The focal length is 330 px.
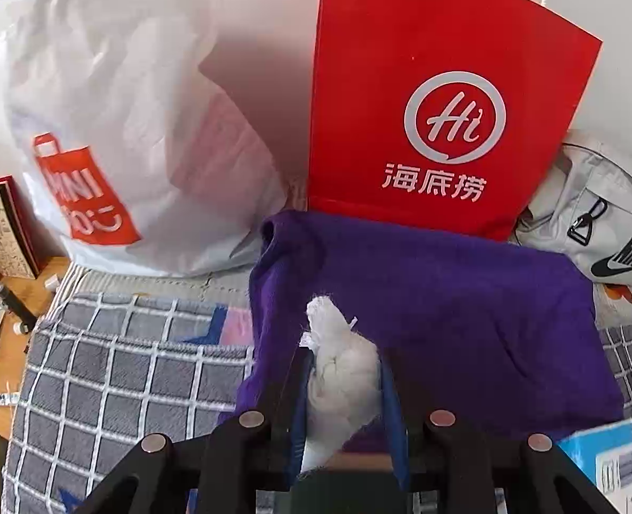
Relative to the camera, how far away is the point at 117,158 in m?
0.159

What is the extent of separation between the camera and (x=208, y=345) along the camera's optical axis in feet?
0.835

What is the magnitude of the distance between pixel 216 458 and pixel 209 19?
0.210m

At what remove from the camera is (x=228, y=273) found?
0.302m

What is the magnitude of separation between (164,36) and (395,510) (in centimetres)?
28.1

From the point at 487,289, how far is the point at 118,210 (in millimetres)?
335

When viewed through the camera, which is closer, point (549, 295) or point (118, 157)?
point (118, 157)

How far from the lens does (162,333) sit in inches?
10.07

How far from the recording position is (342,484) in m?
0.144

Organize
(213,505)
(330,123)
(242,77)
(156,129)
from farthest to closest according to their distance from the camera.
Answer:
(242,77) → (330,123) → (156,129) → (213,505)

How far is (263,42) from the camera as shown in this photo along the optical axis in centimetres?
27.8

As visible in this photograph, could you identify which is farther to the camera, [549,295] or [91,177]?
[549,295]

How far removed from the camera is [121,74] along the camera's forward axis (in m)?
0.130

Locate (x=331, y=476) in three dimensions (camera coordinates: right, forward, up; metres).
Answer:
(0.006, 0.147, -0.118)

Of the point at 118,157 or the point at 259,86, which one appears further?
the point at 259,86

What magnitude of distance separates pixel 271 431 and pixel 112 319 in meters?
0.257

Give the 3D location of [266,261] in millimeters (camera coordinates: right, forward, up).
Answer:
(-40, 260, -3)

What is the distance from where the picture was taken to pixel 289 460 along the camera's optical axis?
6.4cm

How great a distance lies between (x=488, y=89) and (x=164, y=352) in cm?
33.4

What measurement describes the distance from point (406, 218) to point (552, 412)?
23.7 cm

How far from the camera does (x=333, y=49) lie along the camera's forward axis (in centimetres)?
19.3

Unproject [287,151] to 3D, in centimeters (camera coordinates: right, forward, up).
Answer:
(-3.4, 37.1, 12.5)

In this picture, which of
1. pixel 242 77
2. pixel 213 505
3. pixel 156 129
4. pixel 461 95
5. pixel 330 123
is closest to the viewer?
pixel 213 505
